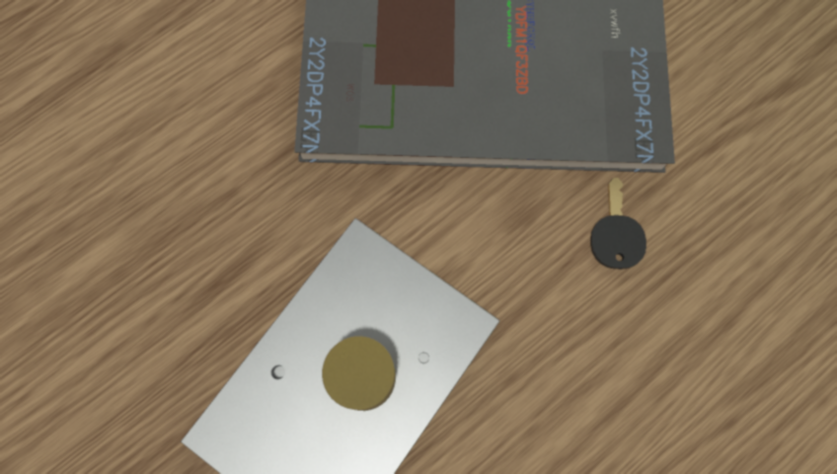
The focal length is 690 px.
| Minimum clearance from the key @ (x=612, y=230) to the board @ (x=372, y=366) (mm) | 58 |
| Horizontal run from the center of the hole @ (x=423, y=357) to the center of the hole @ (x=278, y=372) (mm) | 66 |
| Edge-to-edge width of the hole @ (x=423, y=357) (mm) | 5 |
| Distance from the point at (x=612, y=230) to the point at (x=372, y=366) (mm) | 140 |
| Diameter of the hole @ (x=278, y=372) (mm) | 7 |
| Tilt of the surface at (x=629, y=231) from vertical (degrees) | 90 |
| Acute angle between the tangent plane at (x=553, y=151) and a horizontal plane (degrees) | 0 |
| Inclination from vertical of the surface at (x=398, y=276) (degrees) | 90 |
